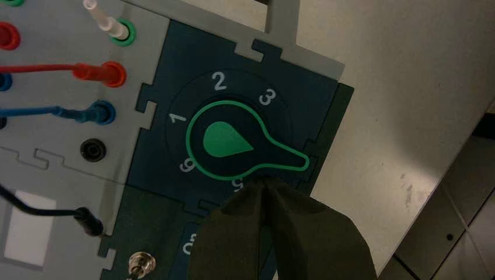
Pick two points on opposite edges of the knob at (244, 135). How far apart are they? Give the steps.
Real size ≈ 3.8 cm
Edges: (241, 102), (249, 173)
Size in pixels = √((249 − 241)² + (173 − 102)²) = 71 px
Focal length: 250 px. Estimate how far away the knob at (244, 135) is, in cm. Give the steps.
Depth = focal length × real size / size in pixels = 250 × 3.8 / 71 = 13.4 cm
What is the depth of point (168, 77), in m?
0.140
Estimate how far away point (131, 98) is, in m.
0.142
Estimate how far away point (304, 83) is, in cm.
14.4
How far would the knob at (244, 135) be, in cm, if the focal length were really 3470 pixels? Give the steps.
Depth = focal length × real size / size in pixels = 3470 × 3.8 / 71 = 185.7 cm
